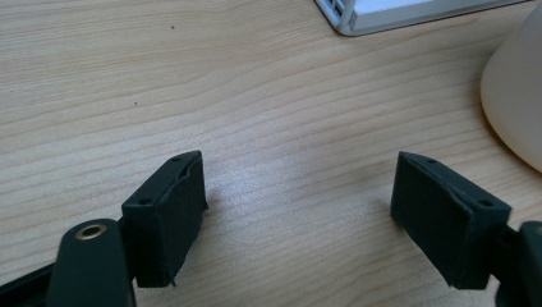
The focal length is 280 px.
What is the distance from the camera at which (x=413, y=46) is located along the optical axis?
148mm

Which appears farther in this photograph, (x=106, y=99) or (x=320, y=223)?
(x=106, y=99)

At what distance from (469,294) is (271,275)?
0.197 ft

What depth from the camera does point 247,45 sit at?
14.8 cm

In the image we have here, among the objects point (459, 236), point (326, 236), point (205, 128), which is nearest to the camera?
point (459, 236)

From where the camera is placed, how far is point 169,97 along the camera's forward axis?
131 millimetres

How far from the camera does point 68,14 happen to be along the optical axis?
0.529ft

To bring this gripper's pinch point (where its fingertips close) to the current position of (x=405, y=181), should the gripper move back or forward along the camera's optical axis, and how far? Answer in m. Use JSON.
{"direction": "back", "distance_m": 0.029}

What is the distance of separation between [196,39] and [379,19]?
9.8 cm

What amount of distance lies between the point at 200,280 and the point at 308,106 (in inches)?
3.31

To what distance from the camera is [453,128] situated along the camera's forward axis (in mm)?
123

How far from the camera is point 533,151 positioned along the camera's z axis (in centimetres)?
10.4

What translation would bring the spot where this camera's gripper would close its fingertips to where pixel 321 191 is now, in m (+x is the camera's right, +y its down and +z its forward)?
(0.010, 0.007, -0.006)

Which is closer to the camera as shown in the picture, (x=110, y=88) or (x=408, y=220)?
(x=408, y=220)

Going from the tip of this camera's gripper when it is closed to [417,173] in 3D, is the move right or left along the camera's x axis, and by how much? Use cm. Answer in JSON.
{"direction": "right", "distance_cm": 3.2}

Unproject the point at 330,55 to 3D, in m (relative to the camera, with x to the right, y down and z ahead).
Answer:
(0.031, -0.051, 0.145)

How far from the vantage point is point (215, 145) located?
0.118 m

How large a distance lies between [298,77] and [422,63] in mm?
65

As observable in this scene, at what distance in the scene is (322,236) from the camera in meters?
0.100

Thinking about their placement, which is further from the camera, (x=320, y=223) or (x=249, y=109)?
(x=249, y=109)

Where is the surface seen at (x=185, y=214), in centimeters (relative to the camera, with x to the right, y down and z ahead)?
(-2.3, 1.7, 7.6)

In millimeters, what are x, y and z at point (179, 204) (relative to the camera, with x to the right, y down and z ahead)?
(-24, 13, 72)

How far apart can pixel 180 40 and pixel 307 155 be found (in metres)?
0.096

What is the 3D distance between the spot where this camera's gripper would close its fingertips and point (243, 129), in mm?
29

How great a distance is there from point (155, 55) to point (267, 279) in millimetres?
122

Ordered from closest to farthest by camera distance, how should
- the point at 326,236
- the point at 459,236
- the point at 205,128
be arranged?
the point at 459,236 < the point at 326,236 < the point at 205,128

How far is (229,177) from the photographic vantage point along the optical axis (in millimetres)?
111
